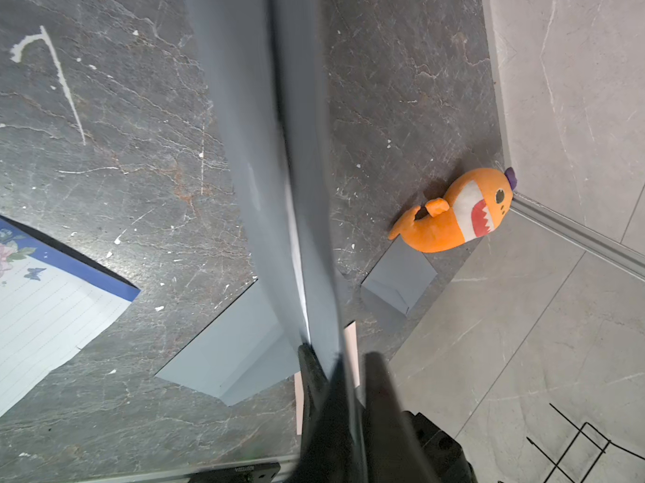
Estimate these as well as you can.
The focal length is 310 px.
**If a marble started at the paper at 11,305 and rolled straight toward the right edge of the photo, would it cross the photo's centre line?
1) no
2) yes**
2

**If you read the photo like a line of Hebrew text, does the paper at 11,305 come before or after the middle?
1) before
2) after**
2

